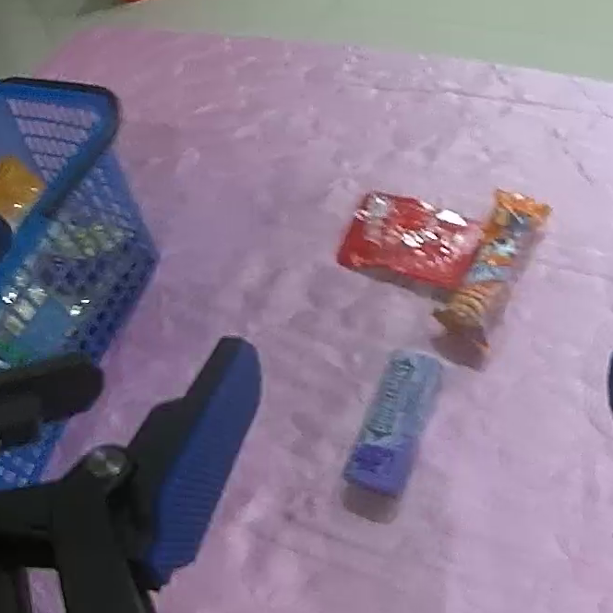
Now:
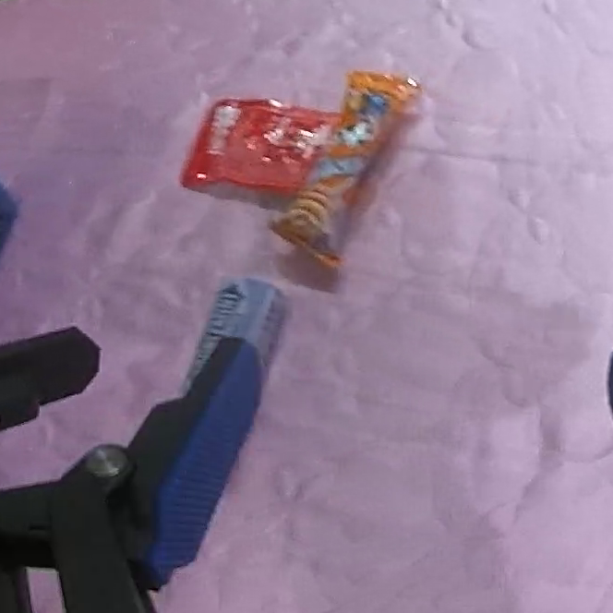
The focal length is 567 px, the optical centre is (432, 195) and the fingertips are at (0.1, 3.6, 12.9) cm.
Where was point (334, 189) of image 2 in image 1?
[490, 291]
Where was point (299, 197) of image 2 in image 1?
[459, 293]
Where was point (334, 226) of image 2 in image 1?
[486, 320]
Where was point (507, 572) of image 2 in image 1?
[600, 595]
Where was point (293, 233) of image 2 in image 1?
[453, 321]
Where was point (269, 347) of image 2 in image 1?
[430, 409]
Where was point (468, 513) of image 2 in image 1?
[577, 544]
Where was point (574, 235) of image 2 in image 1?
out of view
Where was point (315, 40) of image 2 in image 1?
[451, 148]
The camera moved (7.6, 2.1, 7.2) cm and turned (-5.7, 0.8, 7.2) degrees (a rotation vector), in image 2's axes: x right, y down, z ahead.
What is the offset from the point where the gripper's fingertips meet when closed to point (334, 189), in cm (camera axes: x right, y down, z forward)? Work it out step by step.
Same point in image 1: (490, 291)
Lens distortion: small
With the camera's turn undone = (490, 291) rotated by (5.7, -0.8, -7.2) degrees = (489, 226)
Parallax in x = 489 − 334 = 155 px
Pixels from centre = 489 − 432 = 57 px
Depth = (focal length × move right − pixels from centre × move ahead) / parallax = (567 × 7.6 − 57 × 7.2) / 155 = (4309.2 − 410.4) / 155 = 3898.8 / 155 = 25.2 cm
Right of the camera = (x − centre x) × depth / focal length = (334 − 432) × 25.2 / 567 = -4.4 cm
Down from the camera = (y − centre y) × depth / focal length = (189 − 195) × 25.2 / 567 = -0.3 cm
Offset = (right, down, depth) − fingertips = (-4.4, -0.3, 25.2) − (0.1, 3.6, 12.9) = (-4.5, -3.9, 12.3) cm
If I closed now, would that point be between the fingertips? no
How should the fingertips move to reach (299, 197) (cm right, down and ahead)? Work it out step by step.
Same point in image 1: (459, 293)
Lens distortion: small
With the camera's turn undone = (459, 293) rotated by (5.7, -0.8, -7.2) degrees = (459, 232)
Parallax in x = 459 − 299 = 160 px
Pixels from centre = 459 − 432 = 27 px
Depth = (focal length × move right − pixels from centre × move ahead) / parallax = (567 × 7.6 − 27 × 7.2) / 160 = (4309.2 − 194.4) / 160 = 4114.8 / 160 = 25.7 cm
Right of the camera = (x − centre x) × depth / focal length = (299 − 432) × 25.7 / 567 = -6.0 cm
Down from the camera = (y − centre y) × depth / focal length = (197 − 195) × 25.7 / 567 = 0.1 cm
Offset = (right, down, depth) − fingertips = (-6.0, 0.1, 25.7) − (0.1, 3.6, 12.9) = (-6.1, -3.5, 12.8) cm
If I closed now, would that point be between the fingertips? no
